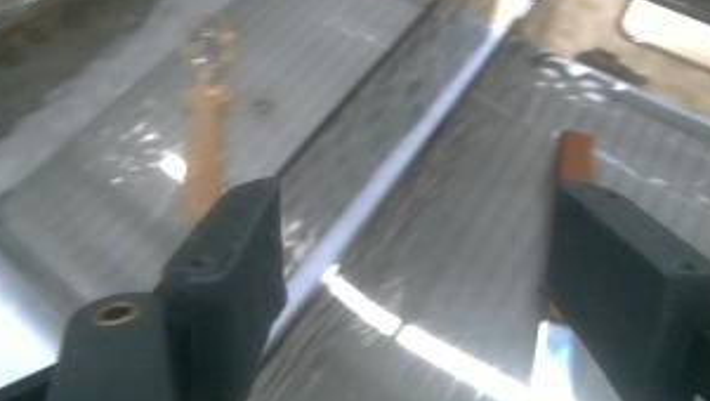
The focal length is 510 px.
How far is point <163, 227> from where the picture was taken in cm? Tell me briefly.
The range from the camera to point <163, 227> is 25.5 cm.
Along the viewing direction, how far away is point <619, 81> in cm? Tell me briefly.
The estimated depth of point <619, 81> from the camera is 28.0 cm.
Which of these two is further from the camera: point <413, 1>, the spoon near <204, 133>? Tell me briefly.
Of the pair point <413, 1> and the spoon near <204, 133>, the one farther out is point <413, 1>.
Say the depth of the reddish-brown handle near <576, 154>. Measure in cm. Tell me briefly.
The range from the camera to the reddish-brown handle near <576, 154> is 24.7 cm.
